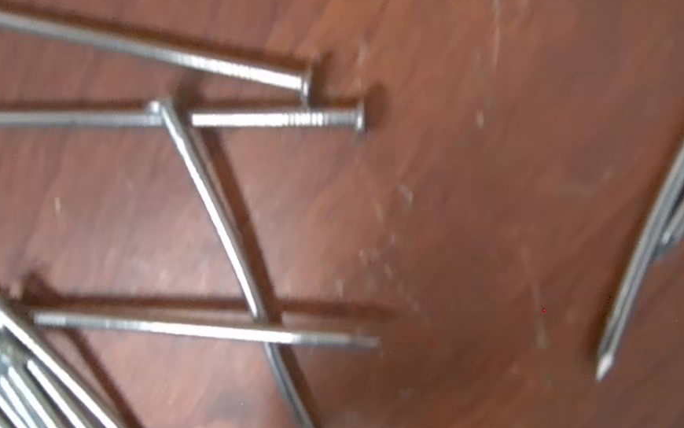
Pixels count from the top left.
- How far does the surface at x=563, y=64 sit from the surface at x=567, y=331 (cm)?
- Best guess: 4.2 centimetres.
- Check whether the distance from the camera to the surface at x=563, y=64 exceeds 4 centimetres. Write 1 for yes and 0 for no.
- 1
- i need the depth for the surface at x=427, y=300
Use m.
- The surface at x=427, y=300 sits about 0.094 metres away.
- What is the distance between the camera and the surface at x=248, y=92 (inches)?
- That's 3.5 inches.
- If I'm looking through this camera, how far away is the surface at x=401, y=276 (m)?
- Roughly 0.094 metres.
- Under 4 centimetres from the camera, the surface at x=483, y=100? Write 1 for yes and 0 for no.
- 0
